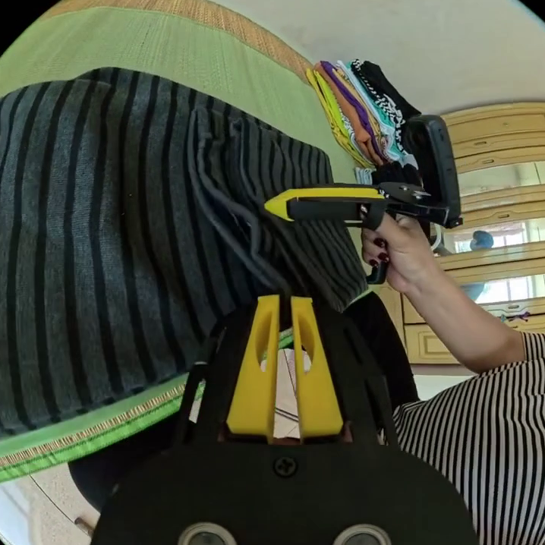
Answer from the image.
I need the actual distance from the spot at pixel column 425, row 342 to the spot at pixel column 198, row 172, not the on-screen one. around 228.4 centimetres
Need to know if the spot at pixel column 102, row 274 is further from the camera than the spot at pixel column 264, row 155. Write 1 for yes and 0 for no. 0
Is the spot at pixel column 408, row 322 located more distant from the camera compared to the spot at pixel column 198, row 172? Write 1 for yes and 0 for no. 1
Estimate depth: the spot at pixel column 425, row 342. around 168.6 centimetres
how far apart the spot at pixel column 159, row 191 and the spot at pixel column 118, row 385 around 22.4 centimetres
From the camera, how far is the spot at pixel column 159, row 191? around 24.4 centimetres
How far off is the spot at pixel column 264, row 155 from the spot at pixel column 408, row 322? around 209.5 centimetres
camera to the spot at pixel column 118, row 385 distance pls around 14.4 centimetres
